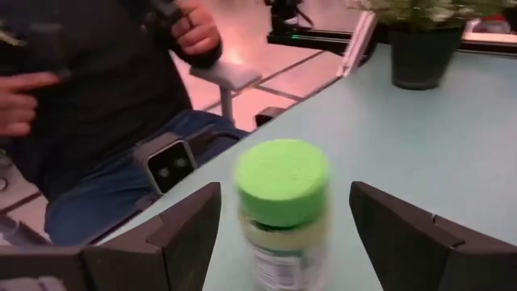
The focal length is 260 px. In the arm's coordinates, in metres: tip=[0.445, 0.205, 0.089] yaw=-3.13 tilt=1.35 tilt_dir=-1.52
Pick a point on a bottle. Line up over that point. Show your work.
Bottle: pixel (282, 211)
Spot straight below the gripper: (284, 190)
Error right in the image ≈ -0.002 m
Error up in the image ≈ -0.007 m
Image right, in the arm's axes = (cos(yaw), sin(yaw)) = (cos(-3.13), sin(-3.13)) = (-1.000, -0.012)
Image up, in the arm's axes = (-sin(yaw), cos(yaw)) = (0.012, -1.000)
Move = error right × image right + error up × image up = -0.002 × (-1.000, -0.012) + (-0.007) × (0.012, -1.000) = (0.002, 0.007) m
Target = tip + move = (0.445, 0.205) + (0.002, 0.007) = (0.447, 0.212) m
Length of the move = √(0.002² + 0.007²) = 0.007 m
Lined up before moving (within 0.02 m)? 0.007 < 0.02, so yes
